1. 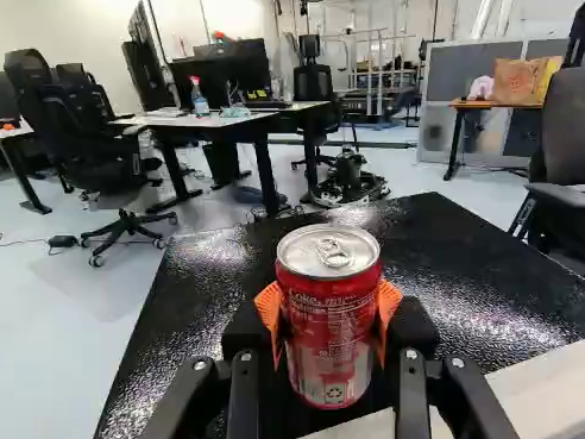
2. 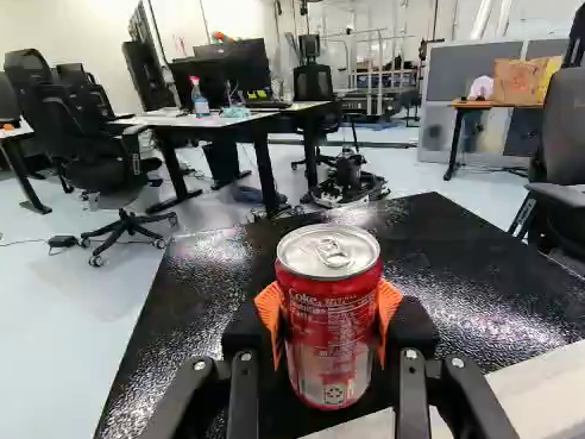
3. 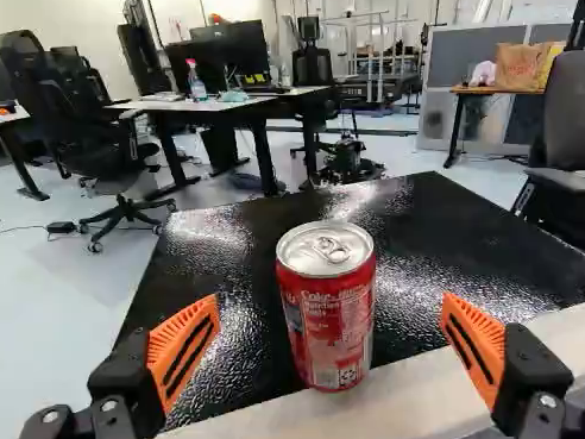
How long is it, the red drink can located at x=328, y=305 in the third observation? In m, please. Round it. 0.1 m
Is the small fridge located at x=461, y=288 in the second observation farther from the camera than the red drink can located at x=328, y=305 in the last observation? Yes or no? yes
